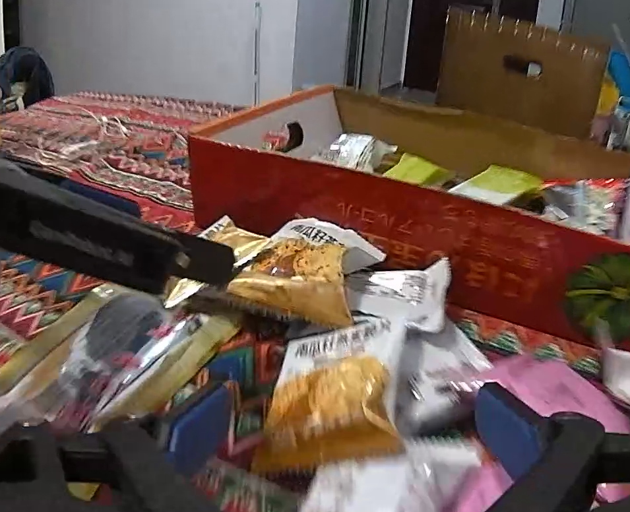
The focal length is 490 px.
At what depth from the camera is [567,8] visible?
7.369 ft

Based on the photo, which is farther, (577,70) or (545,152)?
(577,70)

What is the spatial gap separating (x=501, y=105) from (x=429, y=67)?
3643 millimetres

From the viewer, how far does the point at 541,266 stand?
9.45 inches

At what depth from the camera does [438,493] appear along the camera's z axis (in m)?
0.140

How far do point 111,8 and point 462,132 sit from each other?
3.411 meters

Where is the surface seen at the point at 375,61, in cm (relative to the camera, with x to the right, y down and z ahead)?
(47.8, -162.8, 386.2)

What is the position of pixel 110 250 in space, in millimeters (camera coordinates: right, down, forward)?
(-69, -2, 155)

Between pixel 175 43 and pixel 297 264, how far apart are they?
10.155 feet

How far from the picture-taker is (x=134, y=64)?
308.1 centimetres

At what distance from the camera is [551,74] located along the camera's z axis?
3.106 ft

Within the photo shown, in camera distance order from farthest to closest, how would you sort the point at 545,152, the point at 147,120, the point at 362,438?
1. the point at 147,120
2. the point at 545,152
3. the point at 362,438

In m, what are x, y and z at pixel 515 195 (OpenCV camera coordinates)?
(0.165, -0.051, 0.380)

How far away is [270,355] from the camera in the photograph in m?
0.237

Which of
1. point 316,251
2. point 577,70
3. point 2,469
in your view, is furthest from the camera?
point 577,70

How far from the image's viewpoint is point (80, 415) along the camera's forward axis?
6.99 inches

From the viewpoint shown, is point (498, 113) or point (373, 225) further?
point (498, 113)

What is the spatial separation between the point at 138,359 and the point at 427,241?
0.163m

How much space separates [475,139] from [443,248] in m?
0.218

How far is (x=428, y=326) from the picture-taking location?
8.66 inches

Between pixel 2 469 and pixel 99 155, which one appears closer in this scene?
pixel 2 469

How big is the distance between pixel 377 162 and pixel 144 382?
303 millimetres

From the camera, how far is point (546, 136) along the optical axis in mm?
404
